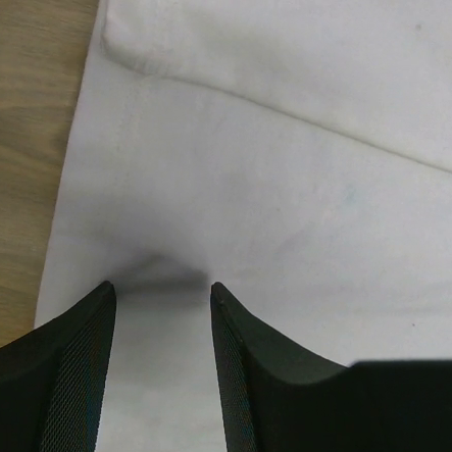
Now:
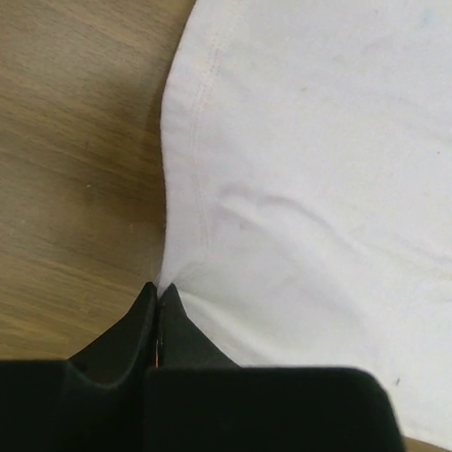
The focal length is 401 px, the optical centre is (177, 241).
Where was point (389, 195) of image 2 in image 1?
hidden
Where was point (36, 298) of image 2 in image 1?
out of view
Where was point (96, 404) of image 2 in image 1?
on the gripper
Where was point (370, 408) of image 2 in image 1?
on the gripper
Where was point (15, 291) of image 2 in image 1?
out of view
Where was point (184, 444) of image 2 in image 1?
on the gripper
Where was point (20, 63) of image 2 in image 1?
out of view
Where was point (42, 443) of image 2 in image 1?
on the gripper
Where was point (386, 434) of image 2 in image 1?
on the gripper
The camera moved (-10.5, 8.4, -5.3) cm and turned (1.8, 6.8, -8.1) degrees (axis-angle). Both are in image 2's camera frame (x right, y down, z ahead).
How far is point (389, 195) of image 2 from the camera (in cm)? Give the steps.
In image 1: hidden, so can't triangulate
Depth ≈ 22.3 cm
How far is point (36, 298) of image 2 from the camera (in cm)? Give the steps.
In image 1: out of view, so can't triangulate
Depth ≈ 21.1 cm
